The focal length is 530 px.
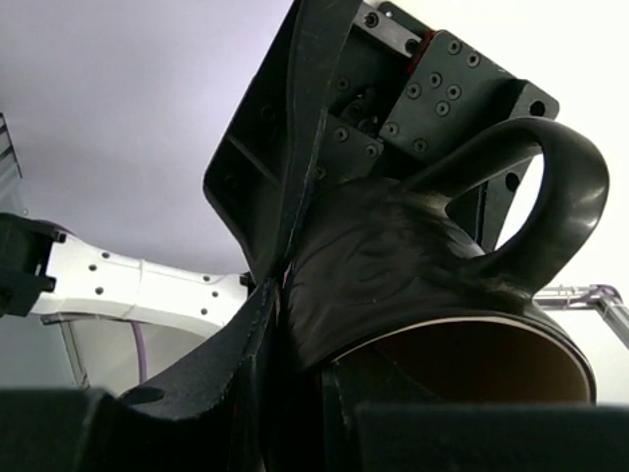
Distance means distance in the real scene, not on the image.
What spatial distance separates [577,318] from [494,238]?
0.881 m

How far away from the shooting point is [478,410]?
0.109 feet

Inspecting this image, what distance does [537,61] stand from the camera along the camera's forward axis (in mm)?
745

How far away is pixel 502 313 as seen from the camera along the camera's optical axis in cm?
9.2

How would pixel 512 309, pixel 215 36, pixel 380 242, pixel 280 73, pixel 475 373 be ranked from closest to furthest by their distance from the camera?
1. pixel 512 309
2. pixel 380 242
3. pixel 475 373
4. pixel 280 73
5. pixel 215 36

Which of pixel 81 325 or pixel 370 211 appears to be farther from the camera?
pixel 81 325

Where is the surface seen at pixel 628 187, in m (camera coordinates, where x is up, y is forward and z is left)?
(0.085, 0.895, -0.544)

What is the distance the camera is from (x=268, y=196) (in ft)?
0.561

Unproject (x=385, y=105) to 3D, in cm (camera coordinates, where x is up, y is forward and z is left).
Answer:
(5.5, 22.2, -3.0)

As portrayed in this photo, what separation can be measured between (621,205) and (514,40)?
39.4 centimetres

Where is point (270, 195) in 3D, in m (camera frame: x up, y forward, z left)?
(0.013, 0.171, 0.014)

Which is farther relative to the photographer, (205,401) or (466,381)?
(466,381)

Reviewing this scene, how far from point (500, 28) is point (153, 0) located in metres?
0.456

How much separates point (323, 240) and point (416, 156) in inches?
4.29

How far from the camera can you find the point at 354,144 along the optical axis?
0.703ft

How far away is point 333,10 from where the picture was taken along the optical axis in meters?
0.178

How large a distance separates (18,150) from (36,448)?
0.789 metres

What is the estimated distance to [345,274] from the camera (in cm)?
11.1

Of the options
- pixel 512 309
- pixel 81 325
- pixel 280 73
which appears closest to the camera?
pixel 512 309

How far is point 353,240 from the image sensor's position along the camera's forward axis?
12.0 cm

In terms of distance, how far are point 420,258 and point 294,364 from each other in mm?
33

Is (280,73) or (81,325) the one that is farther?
(81,325)

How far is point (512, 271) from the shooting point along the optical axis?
0.095 meters
